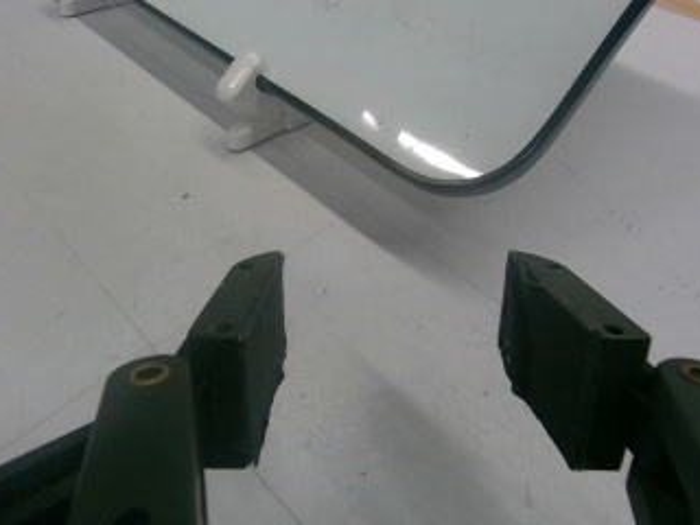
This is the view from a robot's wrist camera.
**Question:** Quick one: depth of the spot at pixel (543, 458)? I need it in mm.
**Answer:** About 129 mm.

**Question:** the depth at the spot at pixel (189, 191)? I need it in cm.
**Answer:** About 19.0 cm.

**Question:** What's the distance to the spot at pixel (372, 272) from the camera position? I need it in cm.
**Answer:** About 16.8 cm.

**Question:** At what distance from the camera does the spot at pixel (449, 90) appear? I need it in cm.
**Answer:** About 15.3 cm.

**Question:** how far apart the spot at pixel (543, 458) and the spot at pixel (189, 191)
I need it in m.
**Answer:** About 0.155 m.

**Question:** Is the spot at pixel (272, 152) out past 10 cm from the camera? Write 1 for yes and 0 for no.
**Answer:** 1

